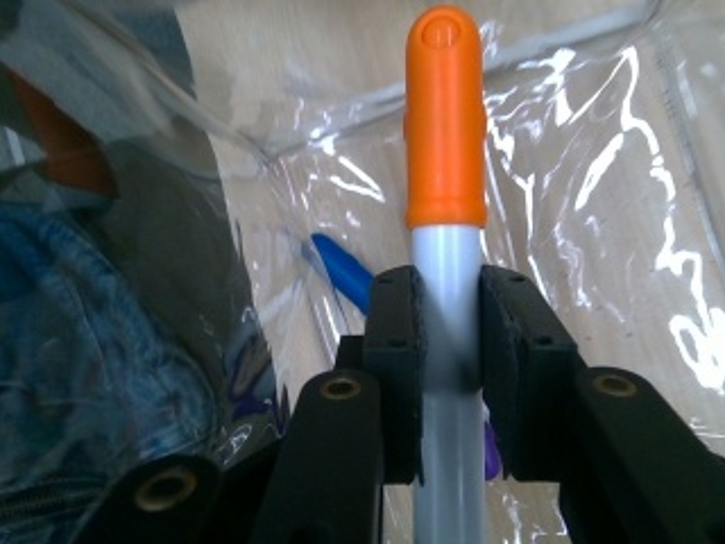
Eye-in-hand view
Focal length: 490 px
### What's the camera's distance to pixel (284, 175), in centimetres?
24.6 cm

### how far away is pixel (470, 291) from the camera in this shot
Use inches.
4.4 in

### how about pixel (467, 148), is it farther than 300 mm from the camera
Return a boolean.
false

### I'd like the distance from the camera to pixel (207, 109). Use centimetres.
25.3 cm

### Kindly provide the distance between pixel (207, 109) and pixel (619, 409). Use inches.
9.5 in

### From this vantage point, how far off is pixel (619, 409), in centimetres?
6.4 cm

